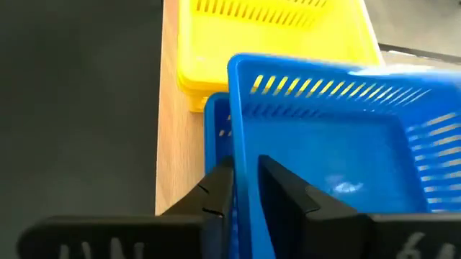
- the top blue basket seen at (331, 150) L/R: Right
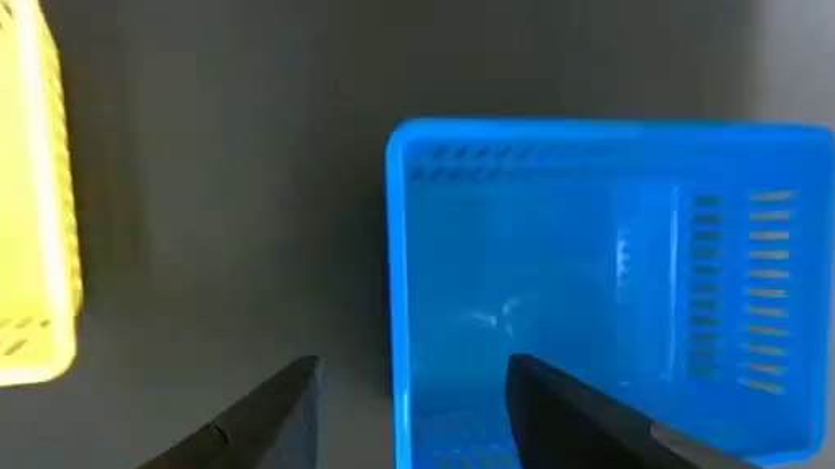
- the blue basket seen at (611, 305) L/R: Right
